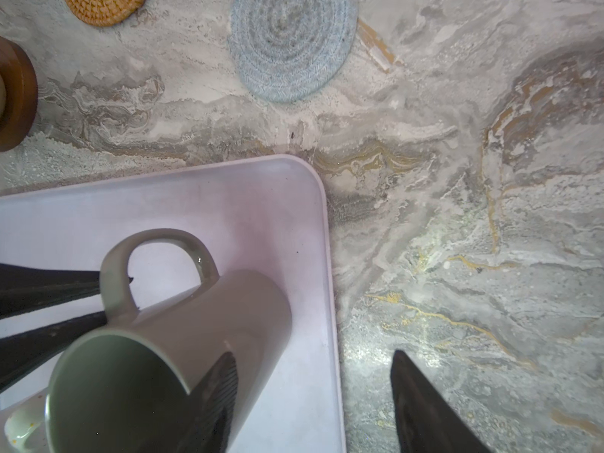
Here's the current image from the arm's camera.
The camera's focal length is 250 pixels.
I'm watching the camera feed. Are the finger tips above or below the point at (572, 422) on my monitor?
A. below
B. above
B
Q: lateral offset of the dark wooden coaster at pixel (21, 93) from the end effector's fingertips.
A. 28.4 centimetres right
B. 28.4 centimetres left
B
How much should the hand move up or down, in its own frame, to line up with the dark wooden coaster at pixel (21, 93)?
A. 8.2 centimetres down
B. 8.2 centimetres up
B
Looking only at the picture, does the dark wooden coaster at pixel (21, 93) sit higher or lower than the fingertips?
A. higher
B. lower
A
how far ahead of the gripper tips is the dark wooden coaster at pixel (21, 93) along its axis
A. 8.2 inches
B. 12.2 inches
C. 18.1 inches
A
